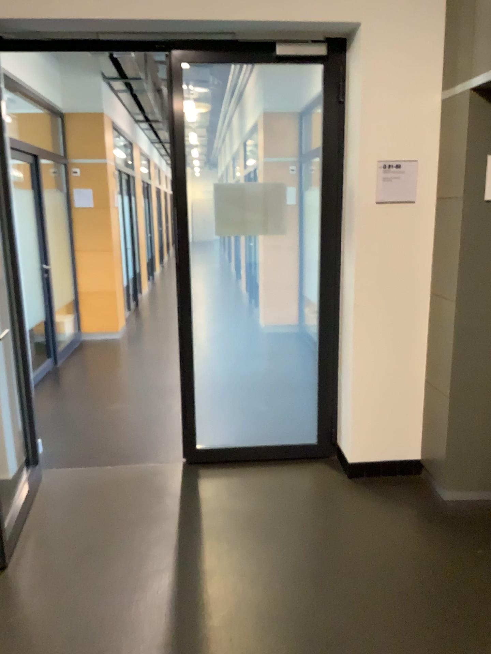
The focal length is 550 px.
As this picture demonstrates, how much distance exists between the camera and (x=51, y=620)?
2141 millimetres

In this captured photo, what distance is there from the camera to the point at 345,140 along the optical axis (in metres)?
3.04

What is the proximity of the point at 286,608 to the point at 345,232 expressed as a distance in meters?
1.93

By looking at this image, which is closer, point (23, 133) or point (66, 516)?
point (66, 516)

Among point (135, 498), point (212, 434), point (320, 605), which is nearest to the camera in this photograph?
point (320, 605)

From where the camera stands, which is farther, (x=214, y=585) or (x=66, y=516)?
(x=66, y=516)

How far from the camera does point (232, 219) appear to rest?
3.16 metres

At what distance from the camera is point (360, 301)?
118 inches

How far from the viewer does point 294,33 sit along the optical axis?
2.85 metres

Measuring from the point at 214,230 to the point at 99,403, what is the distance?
202cm

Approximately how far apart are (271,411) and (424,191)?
1.59 metres

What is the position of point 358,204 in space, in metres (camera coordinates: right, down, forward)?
(0.60, -0.61, 2.92)

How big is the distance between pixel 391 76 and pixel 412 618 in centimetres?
249

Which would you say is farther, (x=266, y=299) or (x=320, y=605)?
(x=266, y=299)

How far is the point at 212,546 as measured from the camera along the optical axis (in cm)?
257

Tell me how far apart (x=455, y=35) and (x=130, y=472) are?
290 centimetres

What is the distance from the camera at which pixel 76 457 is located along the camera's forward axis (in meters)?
3.52

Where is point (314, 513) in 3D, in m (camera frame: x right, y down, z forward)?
(0.36, 1.00, 2.84)

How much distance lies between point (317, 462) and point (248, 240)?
1442 millimetres

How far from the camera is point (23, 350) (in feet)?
10.4

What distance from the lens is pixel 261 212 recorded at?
3.16 metres

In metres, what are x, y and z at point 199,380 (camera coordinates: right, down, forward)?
(-0.28, 0.37, 3.36)

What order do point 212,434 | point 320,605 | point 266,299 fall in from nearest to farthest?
point 320,605
point 266,299
point 212,434
